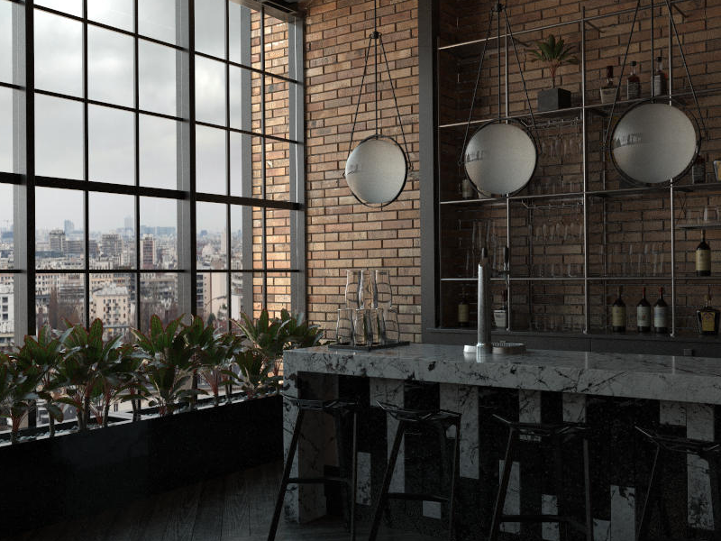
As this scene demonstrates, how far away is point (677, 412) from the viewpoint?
321cm

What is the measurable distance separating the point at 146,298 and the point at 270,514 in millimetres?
1850

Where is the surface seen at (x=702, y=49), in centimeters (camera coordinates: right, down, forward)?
(224, -145, 517)

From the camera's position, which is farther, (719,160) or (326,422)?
(719,160)

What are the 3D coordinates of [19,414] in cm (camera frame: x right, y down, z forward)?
(-168, 71, 400)

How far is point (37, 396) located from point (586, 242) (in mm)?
3437

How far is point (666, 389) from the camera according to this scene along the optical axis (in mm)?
3038

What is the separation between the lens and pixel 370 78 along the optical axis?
6271 millimetres

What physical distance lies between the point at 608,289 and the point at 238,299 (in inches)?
108

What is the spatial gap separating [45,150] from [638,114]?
3.43 meters

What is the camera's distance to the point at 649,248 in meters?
5.07

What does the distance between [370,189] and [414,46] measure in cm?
230

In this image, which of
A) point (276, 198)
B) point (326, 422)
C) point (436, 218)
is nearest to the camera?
point (326, 422)

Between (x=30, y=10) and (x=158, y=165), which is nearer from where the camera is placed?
(x=30, y=10)

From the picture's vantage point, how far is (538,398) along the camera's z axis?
11.7 ft

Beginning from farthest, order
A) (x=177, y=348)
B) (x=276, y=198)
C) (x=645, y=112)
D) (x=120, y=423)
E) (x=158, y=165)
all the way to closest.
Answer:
(x=276, y=198), (x=158, y=165), (x=177, y=348), (x=120, y=423), (x=645, y=112)

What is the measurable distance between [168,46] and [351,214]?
1860mm

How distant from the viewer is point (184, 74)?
5702 mm

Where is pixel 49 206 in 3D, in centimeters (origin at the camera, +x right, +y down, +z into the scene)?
(-188, -39, 488)

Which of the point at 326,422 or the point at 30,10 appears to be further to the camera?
the point at 30,10

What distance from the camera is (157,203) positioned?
5.54 metres

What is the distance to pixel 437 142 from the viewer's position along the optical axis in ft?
19.6

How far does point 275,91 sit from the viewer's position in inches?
256
